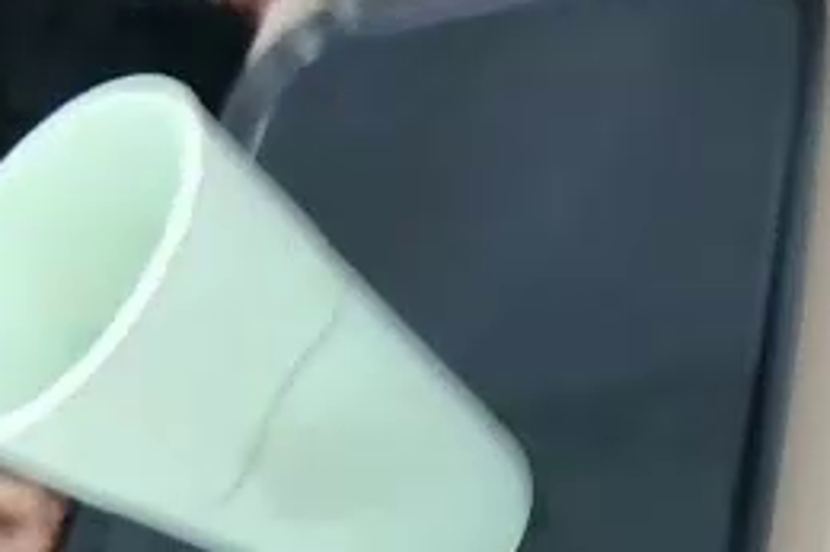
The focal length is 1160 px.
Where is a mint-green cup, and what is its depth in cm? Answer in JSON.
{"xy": [148, 343], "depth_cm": 20.9}
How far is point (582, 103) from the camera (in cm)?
39.2
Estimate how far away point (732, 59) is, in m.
0.37
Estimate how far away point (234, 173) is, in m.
0.22
